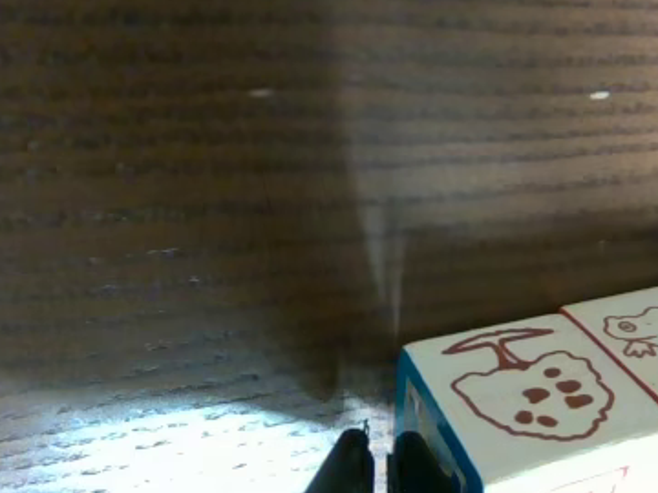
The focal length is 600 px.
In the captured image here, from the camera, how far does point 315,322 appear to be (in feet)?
0.299

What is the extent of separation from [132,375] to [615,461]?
6.9 centimetres

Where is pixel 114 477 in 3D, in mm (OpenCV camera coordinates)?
(-33, 36, 94)

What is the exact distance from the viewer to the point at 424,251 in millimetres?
91

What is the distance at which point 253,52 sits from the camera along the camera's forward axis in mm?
71

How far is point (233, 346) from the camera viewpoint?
0.089 metres

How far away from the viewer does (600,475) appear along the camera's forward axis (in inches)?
3.13

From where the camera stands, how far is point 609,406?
83mm

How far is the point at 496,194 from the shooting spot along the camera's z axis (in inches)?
3.52

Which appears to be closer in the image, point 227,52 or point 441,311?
point 227,52

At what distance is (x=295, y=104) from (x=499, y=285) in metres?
0.047

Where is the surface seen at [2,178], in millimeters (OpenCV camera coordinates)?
(-37, -8, 70)

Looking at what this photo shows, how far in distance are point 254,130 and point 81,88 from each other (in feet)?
0.065

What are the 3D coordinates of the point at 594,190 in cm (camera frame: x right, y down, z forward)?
(4.4, -0.9, 9.4)

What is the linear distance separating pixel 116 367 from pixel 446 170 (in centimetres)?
5.4

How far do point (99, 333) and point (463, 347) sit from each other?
54mm

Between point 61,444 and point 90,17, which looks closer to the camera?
point 90,17

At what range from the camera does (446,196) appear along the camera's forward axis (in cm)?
8.7

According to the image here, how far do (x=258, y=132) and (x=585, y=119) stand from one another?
5.0 centimetres

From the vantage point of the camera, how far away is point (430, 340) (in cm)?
9.8
